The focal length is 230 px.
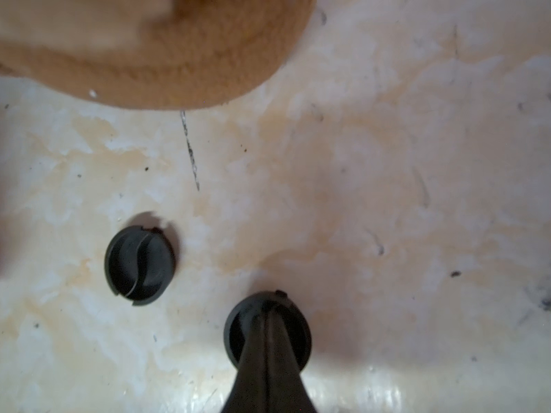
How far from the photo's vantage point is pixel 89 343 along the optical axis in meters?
0.123

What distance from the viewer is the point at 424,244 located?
10.6 centimetres

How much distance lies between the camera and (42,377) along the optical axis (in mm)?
126

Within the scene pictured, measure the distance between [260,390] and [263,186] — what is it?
7.6 centimetres

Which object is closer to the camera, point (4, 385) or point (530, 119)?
point (530, 119)

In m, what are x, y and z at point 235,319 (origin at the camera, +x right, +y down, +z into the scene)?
(-0.017, 0.044, 0.097)

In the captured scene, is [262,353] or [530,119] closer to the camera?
[262,353]

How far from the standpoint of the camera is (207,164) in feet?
0.387

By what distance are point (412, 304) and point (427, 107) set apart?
0.082 m

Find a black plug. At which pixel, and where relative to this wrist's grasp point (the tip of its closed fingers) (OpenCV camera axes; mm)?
[299, 331], offset (15, 3, 9)

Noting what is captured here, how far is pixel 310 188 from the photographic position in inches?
4.41

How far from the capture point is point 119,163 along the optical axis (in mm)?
123

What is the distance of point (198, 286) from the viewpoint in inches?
4.60

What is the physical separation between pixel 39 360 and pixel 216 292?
11.4 centimetres

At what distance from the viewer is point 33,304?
12.8 centimetres

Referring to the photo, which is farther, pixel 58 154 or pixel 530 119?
pixel 58 154

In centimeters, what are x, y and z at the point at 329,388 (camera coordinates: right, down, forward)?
(2.4, 7.8, 10.8)

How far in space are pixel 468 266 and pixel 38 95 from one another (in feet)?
0.796
